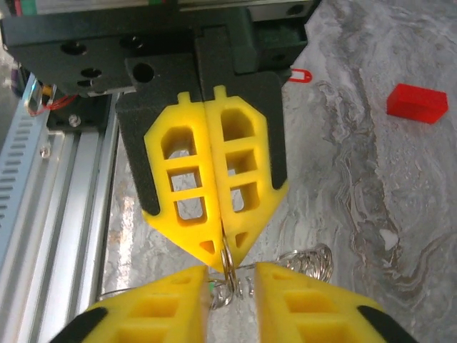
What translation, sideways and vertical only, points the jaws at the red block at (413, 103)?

right by 226 millimetres and up by 3 millimetres

